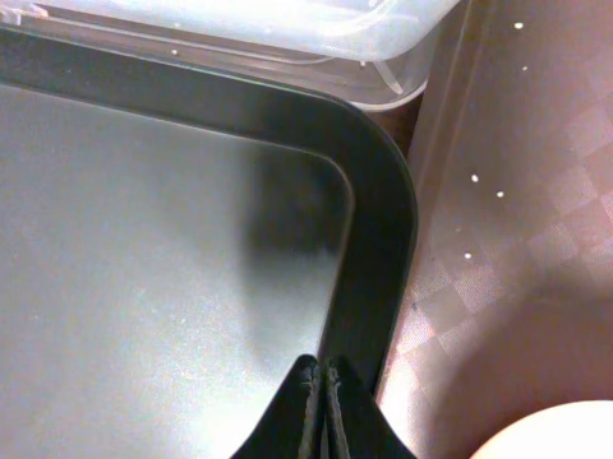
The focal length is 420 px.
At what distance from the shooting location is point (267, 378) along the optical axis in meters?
0.13

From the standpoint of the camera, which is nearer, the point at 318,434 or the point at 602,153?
the point at 318,434

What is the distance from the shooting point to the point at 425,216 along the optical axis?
123mm

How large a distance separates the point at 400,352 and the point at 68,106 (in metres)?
0.12

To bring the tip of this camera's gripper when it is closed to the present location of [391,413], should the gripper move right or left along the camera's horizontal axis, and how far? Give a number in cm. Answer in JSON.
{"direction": "right", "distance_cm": 2.5}

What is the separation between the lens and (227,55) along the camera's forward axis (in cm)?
11.8

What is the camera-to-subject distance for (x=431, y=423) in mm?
132

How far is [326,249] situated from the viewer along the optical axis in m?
0.13

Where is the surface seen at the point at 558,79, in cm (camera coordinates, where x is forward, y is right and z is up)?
(11.7, 7.3, 4.3)

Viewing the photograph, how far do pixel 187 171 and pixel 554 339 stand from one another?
0.410 ft

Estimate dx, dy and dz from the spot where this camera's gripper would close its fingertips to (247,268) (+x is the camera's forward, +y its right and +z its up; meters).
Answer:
(0.032, -0.020, 0.022)

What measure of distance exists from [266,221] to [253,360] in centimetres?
4.4

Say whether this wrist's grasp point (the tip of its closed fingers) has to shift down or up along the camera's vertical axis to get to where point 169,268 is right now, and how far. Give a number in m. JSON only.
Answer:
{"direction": "up", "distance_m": 0.022}

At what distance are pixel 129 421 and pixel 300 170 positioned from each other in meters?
0.10

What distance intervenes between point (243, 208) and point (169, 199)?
22mm

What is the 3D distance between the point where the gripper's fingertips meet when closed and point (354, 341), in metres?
0.03

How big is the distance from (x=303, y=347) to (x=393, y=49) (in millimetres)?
90

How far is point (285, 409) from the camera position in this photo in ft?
0.23

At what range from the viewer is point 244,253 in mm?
127

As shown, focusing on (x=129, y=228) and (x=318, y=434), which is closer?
(x=318, y=434)

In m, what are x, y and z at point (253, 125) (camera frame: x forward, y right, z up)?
(0.118, -0.015, 0.030)

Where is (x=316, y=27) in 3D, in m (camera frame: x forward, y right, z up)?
(0.111, 0.003, 0.054)

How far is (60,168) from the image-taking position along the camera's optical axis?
126 mm

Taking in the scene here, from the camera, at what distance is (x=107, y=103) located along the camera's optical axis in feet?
0.41
